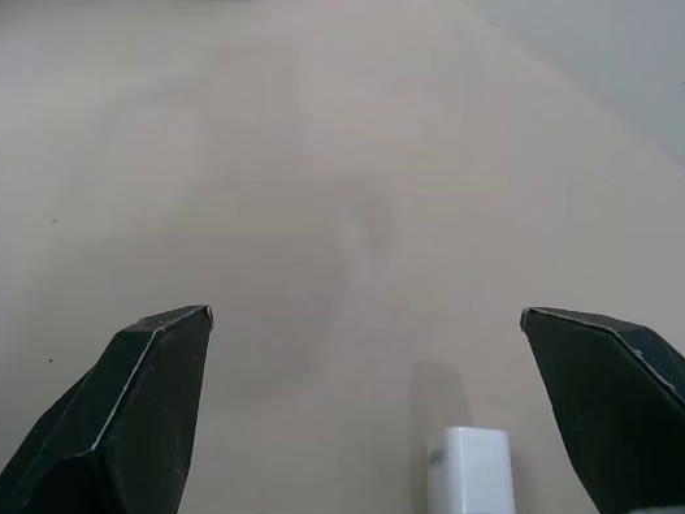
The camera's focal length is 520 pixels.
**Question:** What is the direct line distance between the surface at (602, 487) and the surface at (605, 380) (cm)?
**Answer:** 1.6

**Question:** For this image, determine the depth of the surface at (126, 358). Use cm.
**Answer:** 6.9

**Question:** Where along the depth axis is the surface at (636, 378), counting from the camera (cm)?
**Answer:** 7.0

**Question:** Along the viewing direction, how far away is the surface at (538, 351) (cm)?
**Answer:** 9.9

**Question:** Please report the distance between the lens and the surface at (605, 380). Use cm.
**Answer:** 7.6

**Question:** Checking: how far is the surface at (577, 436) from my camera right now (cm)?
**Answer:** 8.4

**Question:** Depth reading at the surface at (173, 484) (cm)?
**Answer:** 7.5

